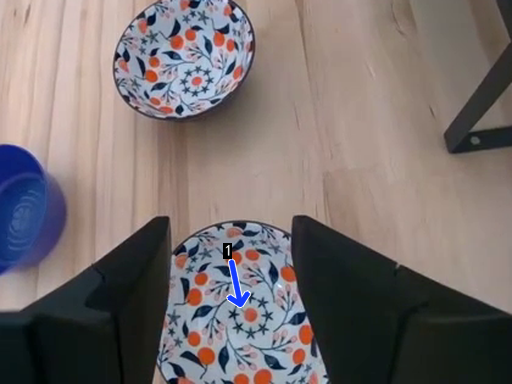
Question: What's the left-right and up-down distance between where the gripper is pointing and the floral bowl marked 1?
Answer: 2.0 centimetres right / 13.7 centimetres down.

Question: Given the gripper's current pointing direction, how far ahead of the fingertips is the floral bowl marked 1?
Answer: 14.1 centimetres.

